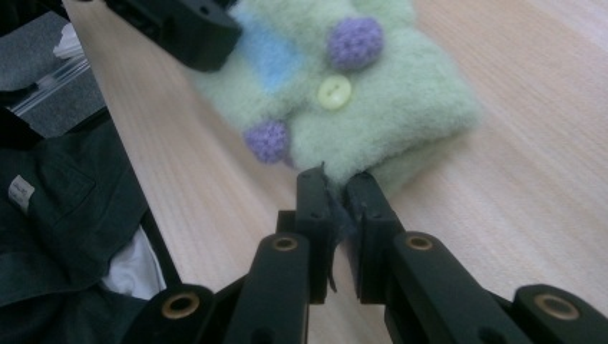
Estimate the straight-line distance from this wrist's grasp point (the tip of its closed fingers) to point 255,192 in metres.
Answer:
0.035

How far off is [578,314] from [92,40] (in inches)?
9.50

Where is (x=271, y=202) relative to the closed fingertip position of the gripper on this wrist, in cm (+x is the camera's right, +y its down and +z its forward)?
(-2.2, 0.4, 1.7)

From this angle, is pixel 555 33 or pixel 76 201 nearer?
pixel 555 33

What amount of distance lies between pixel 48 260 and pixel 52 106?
105.6 centimetres

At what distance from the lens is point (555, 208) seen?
0.106 m

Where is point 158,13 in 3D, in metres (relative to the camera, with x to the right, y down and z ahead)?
(-0.043, -0.048, 0.092)

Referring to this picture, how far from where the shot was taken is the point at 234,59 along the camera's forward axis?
0.110 metres

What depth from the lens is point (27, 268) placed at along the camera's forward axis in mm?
200

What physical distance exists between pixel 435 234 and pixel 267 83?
81 millimetres

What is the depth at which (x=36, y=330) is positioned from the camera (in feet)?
0.647

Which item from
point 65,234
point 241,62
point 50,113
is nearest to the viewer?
point 241,62

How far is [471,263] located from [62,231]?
0.282 m

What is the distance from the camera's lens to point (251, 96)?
11.4cm

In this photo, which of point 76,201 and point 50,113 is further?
point 50,113

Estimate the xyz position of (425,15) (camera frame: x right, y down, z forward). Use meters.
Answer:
(0.057, -0.073, 0.144)

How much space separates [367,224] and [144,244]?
21.7 cm

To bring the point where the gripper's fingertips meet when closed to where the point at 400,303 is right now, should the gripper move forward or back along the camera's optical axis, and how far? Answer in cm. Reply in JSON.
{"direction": "back", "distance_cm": 4.8}

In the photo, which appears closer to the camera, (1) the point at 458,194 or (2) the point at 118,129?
(1) the point at 458,194

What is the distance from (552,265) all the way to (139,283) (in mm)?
241

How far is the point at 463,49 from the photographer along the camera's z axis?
0.438 feet

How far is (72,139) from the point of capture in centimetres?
30.5

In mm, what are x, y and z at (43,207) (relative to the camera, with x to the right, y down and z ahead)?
(-210, 28, 251)

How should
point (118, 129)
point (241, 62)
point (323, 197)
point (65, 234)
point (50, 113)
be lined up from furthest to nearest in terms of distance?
point (50, 113) → point (65, 234) → point (118, 129) → point (241, 62) → point (323, 197)

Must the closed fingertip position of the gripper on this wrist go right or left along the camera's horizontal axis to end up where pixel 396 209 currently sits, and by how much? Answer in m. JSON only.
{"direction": "right", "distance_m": 0.026}

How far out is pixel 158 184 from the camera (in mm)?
144

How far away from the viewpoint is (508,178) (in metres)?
0.112
